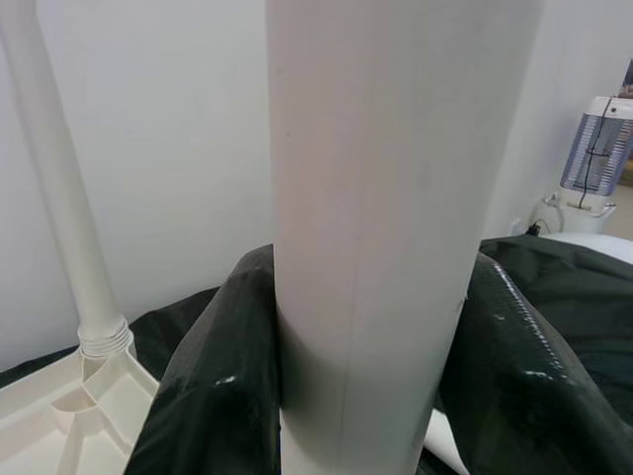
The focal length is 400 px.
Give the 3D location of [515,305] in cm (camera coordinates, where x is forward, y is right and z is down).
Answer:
(6.4, 3.1, 1.1)

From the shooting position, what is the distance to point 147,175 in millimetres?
467

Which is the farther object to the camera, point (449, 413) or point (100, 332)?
point (100, 332)

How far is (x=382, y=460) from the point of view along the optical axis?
0.251ft

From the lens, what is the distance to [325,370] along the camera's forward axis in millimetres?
66

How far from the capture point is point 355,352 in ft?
0.204

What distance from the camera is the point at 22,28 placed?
27.3cm

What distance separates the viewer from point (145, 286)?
0.499m

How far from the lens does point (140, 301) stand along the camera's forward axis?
49.8cm

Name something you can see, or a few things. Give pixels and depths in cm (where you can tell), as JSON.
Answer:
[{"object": "upright white table leg", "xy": [365, 227], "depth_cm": 5.5}, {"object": "white appliance", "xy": [597, 159]}]

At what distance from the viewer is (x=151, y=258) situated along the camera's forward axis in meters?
0.495

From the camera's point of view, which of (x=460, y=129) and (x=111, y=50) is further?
(x=111, y=50)

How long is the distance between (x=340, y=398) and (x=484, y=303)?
1.12 inches

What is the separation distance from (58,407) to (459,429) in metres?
0.455

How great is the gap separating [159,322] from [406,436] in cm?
50.2

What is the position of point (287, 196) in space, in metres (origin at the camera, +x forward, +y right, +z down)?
(0.059, -0.005, -0.006)

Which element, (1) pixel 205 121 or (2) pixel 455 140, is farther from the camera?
(1) pixel 205 121

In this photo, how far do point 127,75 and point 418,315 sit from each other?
1.507ft
